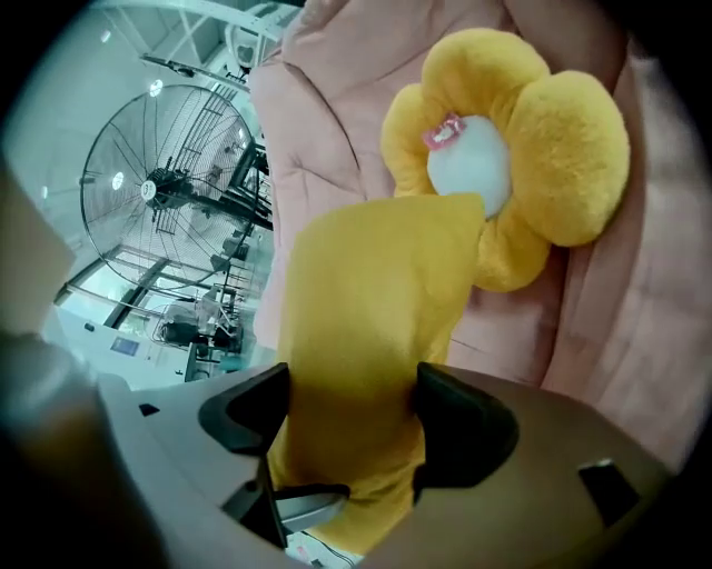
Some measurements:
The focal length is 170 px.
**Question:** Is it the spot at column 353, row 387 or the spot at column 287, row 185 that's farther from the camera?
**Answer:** the spot at column 287, row 185

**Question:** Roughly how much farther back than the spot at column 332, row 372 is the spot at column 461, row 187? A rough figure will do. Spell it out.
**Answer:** eight centimetres

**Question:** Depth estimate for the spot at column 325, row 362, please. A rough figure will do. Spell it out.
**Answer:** eight centimetres

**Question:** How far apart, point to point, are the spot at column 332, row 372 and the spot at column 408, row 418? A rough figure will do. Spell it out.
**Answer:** five centimetres

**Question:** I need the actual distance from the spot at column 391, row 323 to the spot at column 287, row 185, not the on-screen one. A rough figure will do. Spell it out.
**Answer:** thirty-six centimetres

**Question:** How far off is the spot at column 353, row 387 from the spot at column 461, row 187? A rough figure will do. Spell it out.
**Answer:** twenty-two centimetres

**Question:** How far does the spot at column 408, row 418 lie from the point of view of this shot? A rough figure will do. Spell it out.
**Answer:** seven centimetres

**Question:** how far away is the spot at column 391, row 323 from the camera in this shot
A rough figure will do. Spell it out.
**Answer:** eight centimetres

